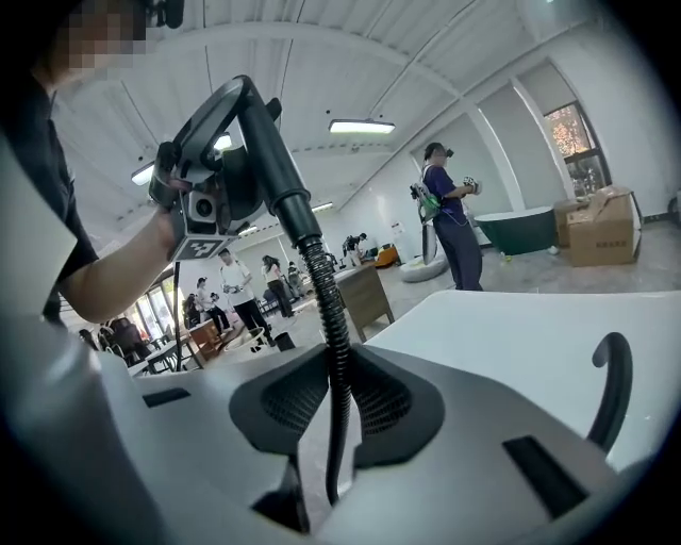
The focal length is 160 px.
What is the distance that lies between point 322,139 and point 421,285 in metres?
2.800

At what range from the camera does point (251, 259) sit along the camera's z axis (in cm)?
432.6

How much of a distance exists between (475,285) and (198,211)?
71.17 inches

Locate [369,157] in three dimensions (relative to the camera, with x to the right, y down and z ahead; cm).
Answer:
(58.9, -253.9, 325.6)

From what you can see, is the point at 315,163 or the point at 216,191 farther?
the point at 315,163

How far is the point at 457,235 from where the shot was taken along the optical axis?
1.252 m

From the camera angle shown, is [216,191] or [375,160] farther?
[375,160]

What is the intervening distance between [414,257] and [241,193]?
14.256 feet

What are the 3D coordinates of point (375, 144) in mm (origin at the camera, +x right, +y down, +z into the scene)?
(640, -2550, 2827)

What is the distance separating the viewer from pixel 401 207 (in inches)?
145.75

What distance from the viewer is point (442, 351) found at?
57.0 centimetres

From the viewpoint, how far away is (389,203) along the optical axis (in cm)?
395.3

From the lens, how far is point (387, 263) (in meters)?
4.290

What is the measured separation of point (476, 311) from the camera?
59.0 cm

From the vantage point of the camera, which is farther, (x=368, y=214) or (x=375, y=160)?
(x=368, y=214)

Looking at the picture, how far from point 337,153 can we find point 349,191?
6.314 ft

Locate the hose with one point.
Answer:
(318,278)

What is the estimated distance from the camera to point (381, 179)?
381.4 centimetres
